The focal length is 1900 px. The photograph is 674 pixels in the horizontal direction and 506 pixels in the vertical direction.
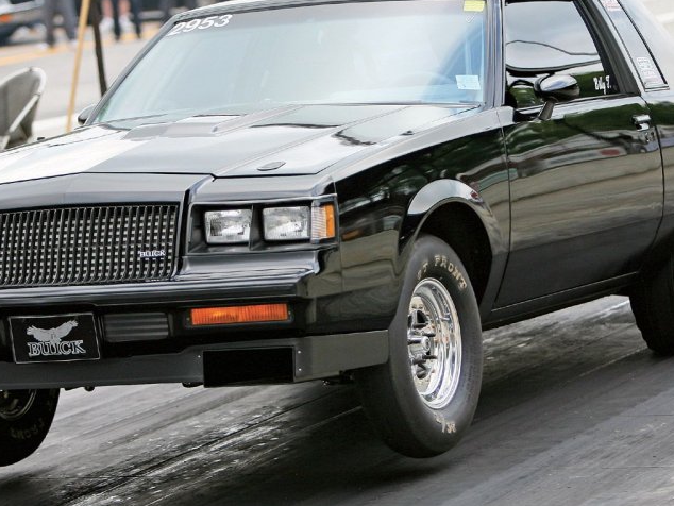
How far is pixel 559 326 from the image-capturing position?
9.19 m

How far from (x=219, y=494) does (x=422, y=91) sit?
172cm

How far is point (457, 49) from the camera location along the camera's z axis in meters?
7.25

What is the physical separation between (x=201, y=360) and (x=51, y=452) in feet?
5.86

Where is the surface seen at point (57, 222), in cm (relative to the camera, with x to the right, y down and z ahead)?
(-89, -10, 608)

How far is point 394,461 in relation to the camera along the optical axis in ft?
21.9

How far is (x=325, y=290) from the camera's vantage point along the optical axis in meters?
5.85

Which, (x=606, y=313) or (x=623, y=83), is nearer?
(x=623, y=83)

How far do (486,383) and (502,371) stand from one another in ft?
0.86

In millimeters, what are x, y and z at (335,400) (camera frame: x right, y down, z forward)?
(-7, 616, 7936)

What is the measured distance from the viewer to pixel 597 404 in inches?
291

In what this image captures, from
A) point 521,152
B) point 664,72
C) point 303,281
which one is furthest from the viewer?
point 664,72

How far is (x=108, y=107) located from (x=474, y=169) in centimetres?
181

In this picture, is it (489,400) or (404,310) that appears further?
(489,400)

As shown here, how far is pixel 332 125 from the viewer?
21.7 ft

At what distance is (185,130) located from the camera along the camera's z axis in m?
6.80

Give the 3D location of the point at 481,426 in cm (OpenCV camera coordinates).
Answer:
(54, 65, 714)

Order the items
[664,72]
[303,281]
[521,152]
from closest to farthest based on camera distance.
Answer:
1. [303,281]
2. [521,152]
3. [664,72]

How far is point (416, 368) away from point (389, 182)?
0.68 metres

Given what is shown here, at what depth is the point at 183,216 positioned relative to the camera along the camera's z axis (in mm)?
5932

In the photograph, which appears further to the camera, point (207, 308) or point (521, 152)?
point (521, 152)

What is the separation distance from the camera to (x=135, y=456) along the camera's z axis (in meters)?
7.19

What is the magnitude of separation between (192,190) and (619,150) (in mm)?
2259
